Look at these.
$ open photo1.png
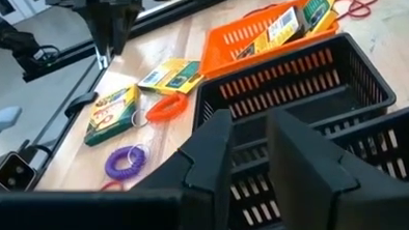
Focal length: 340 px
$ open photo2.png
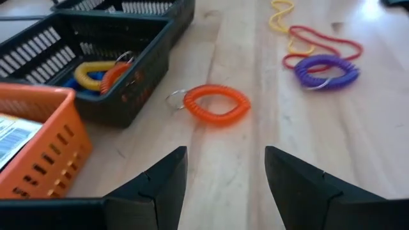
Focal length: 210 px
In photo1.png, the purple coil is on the left.
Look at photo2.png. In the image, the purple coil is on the right.
